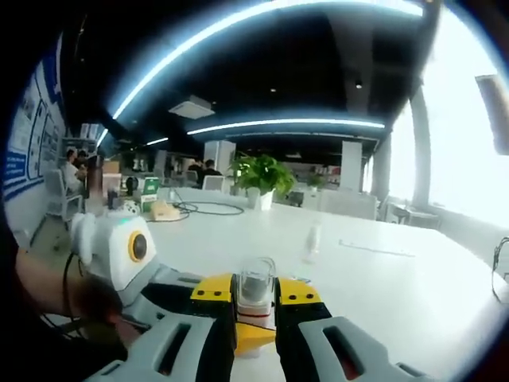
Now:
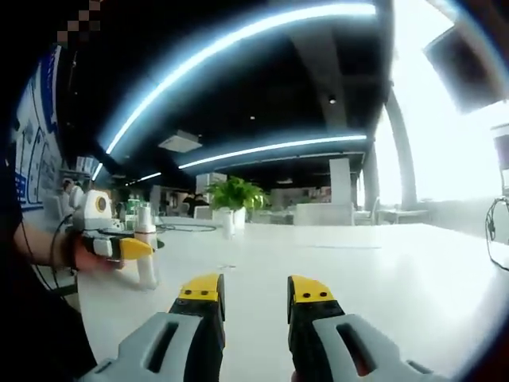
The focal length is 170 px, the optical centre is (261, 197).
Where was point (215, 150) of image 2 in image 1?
[228, 118]
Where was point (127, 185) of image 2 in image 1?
[132, 149]
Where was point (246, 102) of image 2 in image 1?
[269, 73]
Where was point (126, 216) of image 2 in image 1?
[142, 197]
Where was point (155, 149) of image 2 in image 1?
[164, 114]
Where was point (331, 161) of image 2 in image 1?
[344, 142]
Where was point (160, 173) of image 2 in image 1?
[167, 139]
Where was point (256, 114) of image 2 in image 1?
[277, 87]
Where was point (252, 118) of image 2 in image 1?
[272, 90]
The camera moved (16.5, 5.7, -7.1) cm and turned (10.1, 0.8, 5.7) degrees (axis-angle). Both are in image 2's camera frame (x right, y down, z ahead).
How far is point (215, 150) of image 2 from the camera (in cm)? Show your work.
Match in image 1: (228, 118)
Lens distortion: too large to triangulate
Depth by eye ≈ 424.1 cm
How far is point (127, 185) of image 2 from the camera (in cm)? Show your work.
Match in image 1: (132, 149)
Lens distortion: too large to triangulate
Depth by eye ≈ 452.6 cm
